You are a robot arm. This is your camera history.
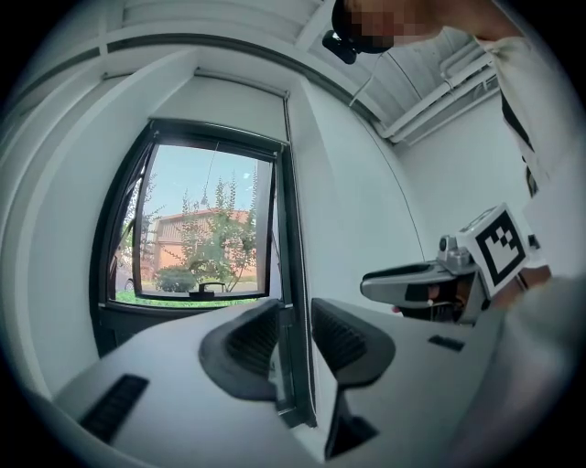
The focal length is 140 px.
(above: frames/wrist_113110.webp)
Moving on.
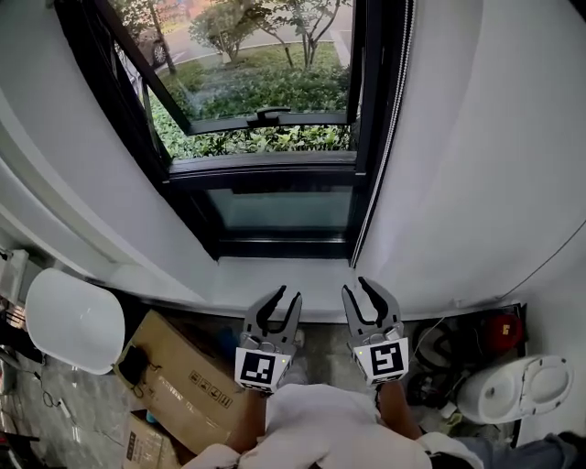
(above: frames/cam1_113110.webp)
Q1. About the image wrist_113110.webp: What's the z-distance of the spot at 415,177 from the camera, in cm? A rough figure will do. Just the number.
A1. 120

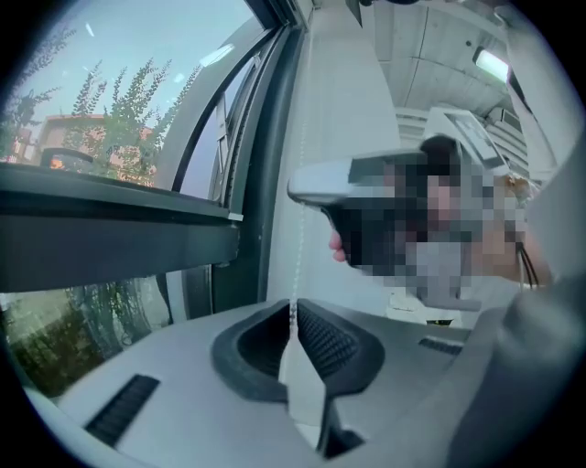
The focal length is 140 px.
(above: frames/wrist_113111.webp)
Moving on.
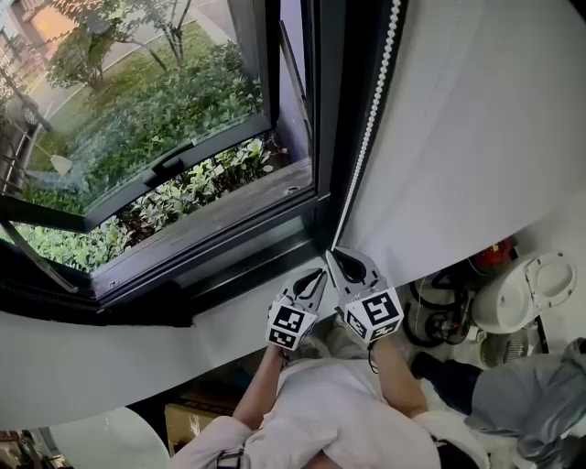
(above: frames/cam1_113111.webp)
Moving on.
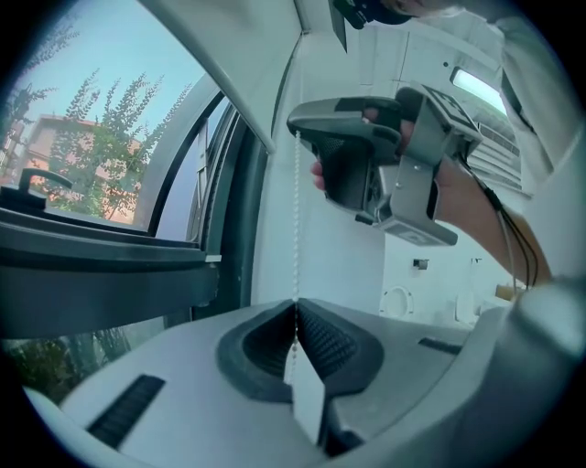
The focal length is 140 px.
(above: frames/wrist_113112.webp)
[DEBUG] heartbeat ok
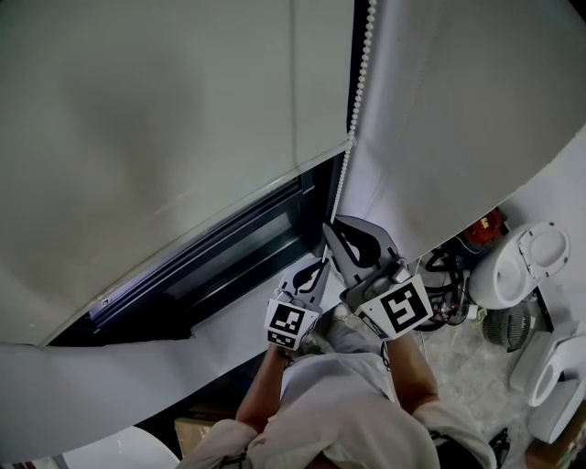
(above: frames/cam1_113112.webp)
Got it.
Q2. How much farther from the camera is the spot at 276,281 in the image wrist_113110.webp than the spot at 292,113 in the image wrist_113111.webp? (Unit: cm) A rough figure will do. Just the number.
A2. 43

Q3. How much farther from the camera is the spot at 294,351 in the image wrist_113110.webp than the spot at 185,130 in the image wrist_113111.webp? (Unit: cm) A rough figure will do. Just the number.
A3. 22

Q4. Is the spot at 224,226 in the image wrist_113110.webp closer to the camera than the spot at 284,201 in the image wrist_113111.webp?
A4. no

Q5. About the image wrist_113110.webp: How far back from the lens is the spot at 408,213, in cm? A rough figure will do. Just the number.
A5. 75

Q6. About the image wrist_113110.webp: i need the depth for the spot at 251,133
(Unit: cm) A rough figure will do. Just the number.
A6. 59

